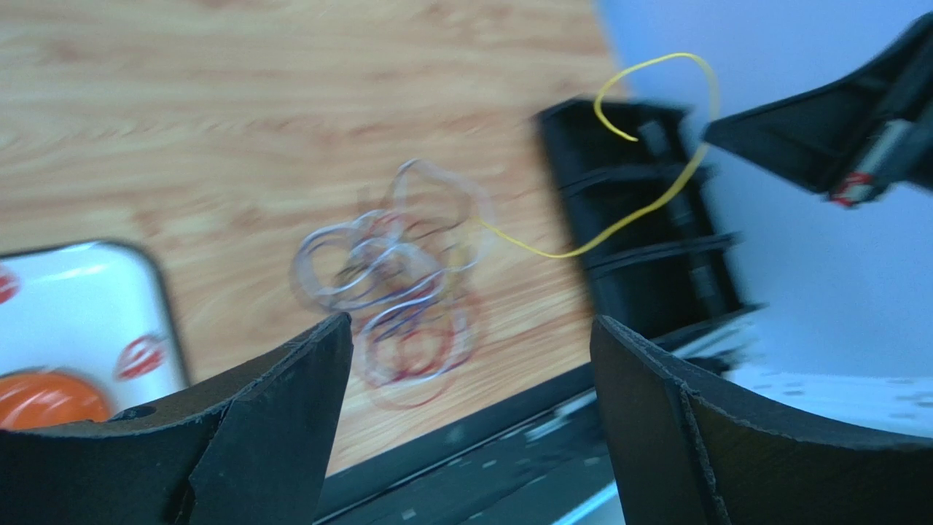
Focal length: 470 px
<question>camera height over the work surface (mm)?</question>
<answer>503mm</answer>
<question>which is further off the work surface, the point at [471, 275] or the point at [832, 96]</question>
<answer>the point at [832, 96]</answer>
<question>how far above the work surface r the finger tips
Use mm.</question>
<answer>373mm</answer>
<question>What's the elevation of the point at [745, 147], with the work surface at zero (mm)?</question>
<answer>355mm</answer>
